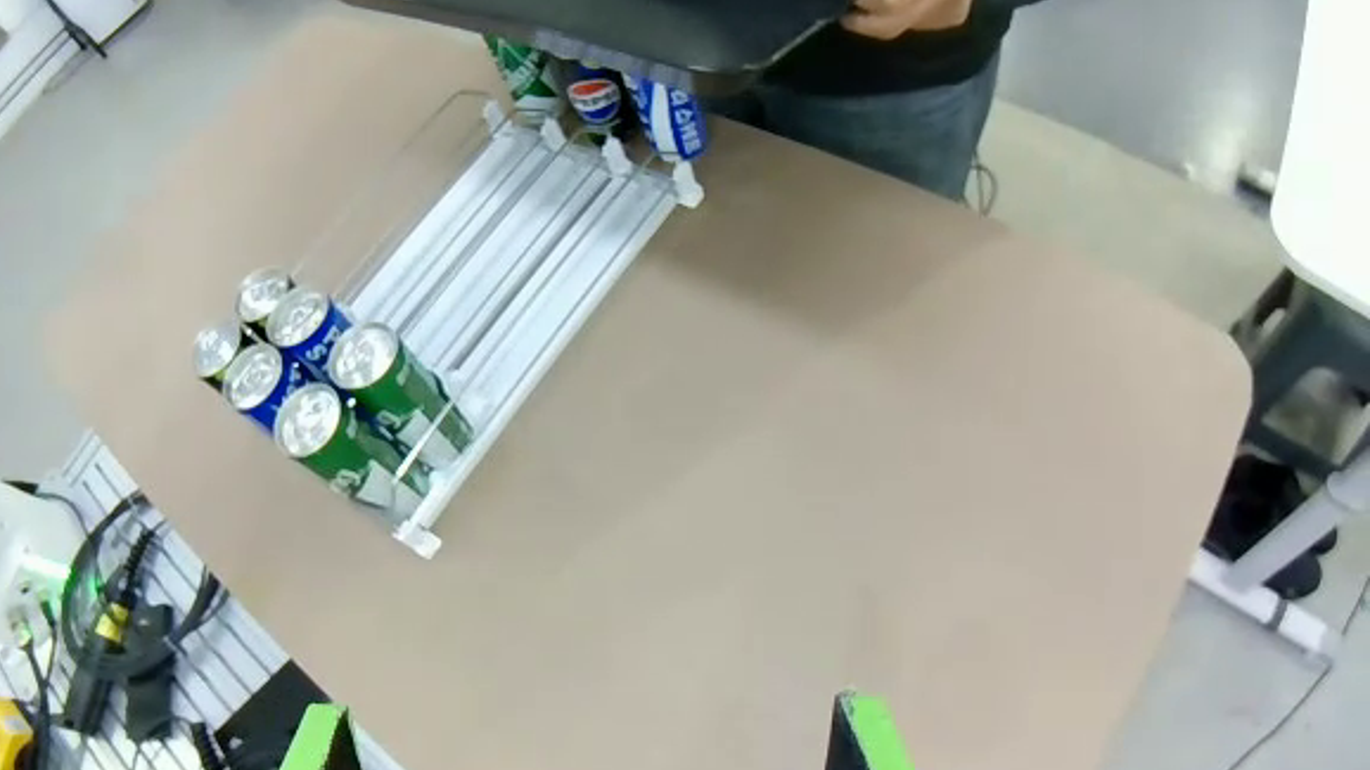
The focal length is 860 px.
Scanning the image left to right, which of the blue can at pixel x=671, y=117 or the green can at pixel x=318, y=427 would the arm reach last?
the blue can

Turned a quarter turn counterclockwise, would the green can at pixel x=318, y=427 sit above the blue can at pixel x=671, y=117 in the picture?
no

